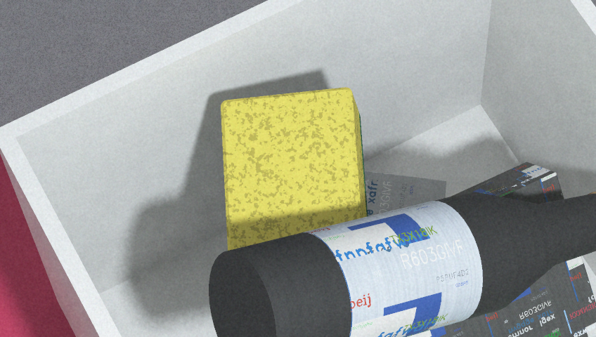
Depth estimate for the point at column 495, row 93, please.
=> 112.8 cm.
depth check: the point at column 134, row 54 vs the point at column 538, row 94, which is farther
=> The point at column 134, row 54.
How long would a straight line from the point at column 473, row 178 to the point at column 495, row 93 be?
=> 5.6 cm.
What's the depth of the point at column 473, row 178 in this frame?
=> 114.4 cm.
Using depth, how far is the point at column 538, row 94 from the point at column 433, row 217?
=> 20.6 cm.
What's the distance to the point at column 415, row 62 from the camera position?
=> 107.4 cm.
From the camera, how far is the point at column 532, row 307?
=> 98.4 cm.
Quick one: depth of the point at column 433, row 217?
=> 87.6 cm.
